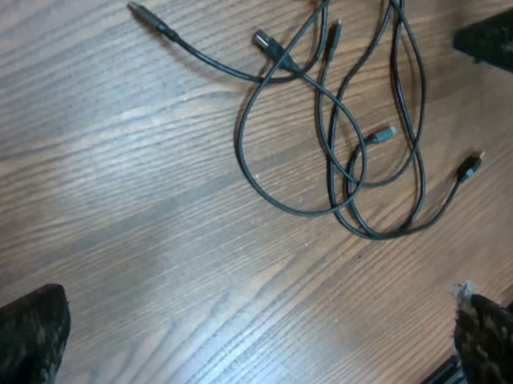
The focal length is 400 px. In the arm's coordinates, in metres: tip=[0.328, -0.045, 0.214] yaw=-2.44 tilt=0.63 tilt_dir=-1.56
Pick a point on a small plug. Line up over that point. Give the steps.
Small plug: at (466, 172)
Going straight down, the gripper lands at: (140, 214)
Error right in the picture ~ 0.344 m
Error up in the picture ~ 0.037 m
Picture right, in the arm's axes = (cos(yaw), sin(yaw)) = (cos(-2.44), sin(-2.44)) = (-0.764, -0.645)
Picture up, in the arm's axes = (-sin(yaw), cos(yaw)) = (0.645, -0.764)
Move = error right * picture right + error up * picture up = 0.344 * (-0.764, -0.645) + 0.037 * (0.645, -0.764) = (-0.239, -0.250) m
Target = tip + move = (0.328, -0.045) + (-0.239, -0.250) = (0.089, -0.295) m
Distance to move = sqrt((-0.239)**2 + (-0.250)**2) = 0.346 m
Already lined up (within 0.02 m)? 0.346 >= 0.02, so no
